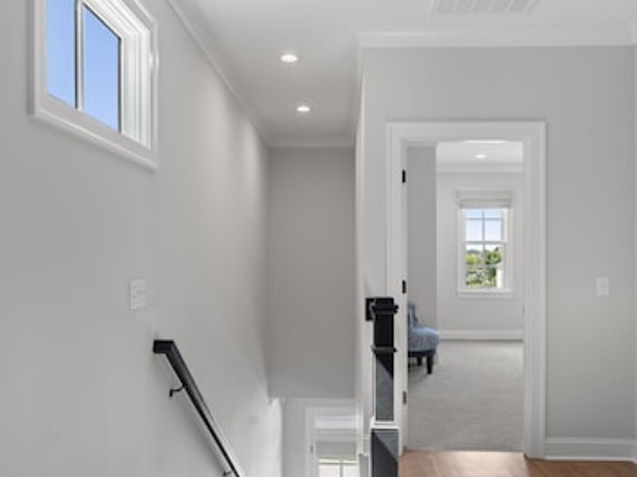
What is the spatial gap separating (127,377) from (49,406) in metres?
0.66

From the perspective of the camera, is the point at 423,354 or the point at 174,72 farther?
the point at 423,354

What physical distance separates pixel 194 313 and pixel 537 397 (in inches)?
84.9

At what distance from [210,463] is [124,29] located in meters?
2.60

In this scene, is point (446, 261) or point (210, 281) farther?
point (446, 261)

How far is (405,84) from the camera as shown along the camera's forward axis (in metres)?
3.71

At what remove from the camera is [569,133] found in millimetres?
3668

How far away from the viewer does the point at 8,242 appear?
1.59 meters

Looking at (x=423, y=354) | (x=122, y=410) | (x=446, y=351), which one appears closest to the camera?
(x=122, y=410)

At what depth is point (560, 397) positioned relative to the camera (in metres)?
3.64

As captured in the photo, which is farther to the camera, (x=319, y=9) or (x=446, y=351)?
(x=446, y=351)

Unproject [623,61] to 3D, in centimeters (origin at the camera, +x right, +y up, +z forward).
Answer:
(188, 109, 365)

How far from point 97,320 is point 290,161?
5.19m

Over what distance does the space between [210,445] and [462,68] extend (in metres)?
2.85

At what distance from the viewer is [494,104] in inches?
146

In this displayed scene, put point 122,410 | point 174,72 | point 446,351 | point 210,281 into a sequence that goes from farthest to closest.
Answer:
point 446,351
point 210,281
point 174,72
point 122,410

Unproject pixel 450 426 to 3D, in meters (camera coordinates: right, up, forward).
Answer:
(1.00, -1.43, 4.54)

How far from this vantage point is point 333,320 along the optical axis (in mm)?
7091

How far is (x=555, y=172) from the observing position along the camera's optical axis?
12.0 feet

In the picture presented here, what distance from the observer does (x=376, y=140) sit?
370 centimetres

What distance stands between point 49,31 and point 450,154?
276 inches

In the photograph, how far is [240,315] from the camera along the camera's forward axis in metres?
5.21

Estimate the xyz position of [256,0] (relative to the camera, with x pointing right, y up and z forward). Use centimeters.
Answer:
(-34, 131, 328)
